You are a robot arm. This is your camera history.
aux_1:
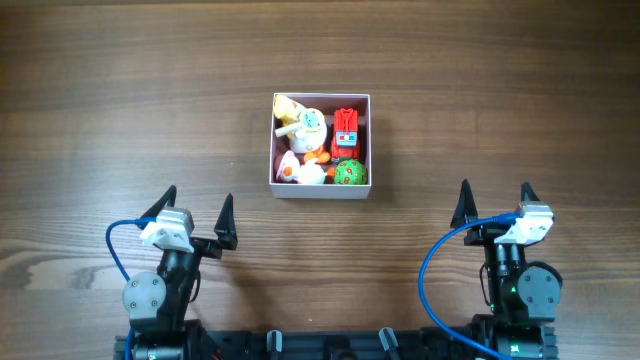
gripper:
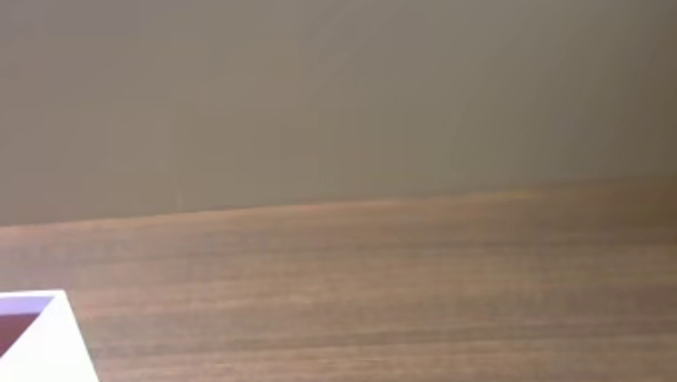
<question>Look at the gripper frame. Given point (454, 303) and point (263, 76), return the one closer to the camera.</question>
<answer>point (454, 303)</answer>
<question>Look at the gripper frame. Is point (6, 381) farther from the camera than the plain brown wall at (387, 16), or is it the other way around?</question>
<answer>the plain brown wall at (387, 16)</answer>
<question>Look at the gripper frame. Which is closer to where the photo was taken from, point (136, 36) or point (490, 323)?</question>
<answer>point (490, 323)</answer>
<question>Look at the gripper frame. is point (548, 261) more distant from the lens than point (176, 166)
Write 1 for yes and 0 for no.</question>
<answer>0</answer>
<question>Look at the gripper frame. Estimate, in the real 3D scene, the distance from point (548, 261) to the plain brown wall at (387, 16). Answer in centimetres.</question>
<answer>around 24.9 cm</answer>
